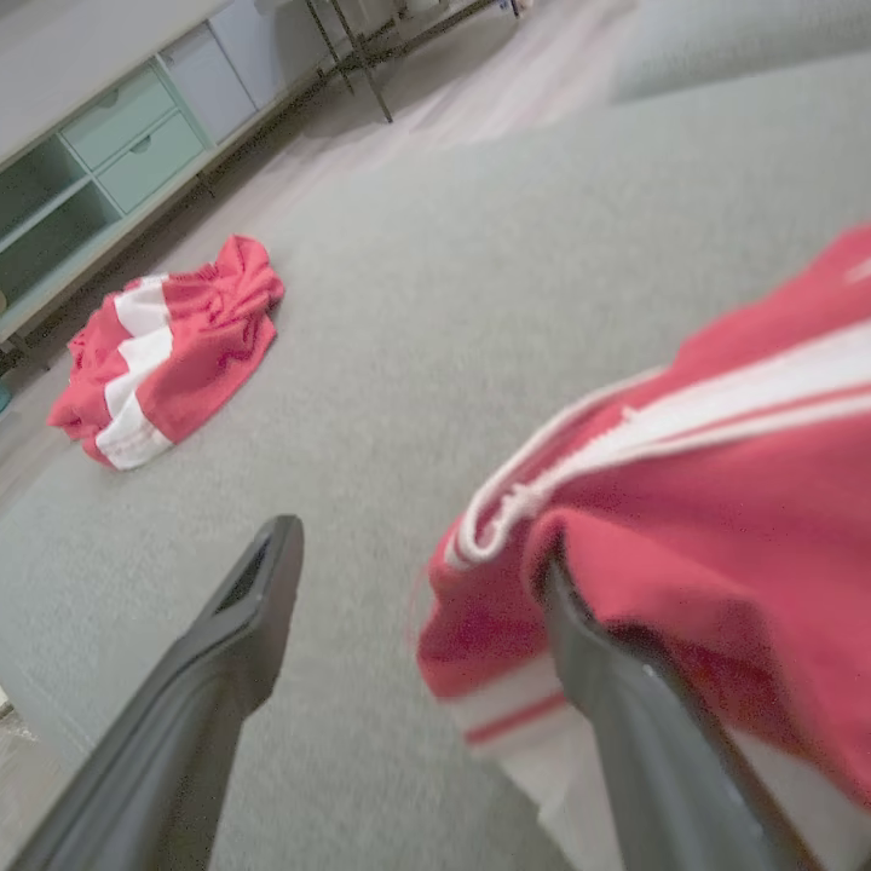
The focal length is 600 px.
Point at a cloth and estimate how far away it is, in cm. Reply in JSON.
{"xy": [169, 346], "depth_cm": 36.2}
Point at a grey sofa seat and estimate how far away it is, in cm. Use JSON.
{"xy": [610, 225], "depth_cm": 27.4}
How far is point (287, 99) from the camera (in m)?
2.279
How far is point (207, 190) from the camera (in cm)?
240.9
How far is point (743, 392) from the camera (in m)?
0.113
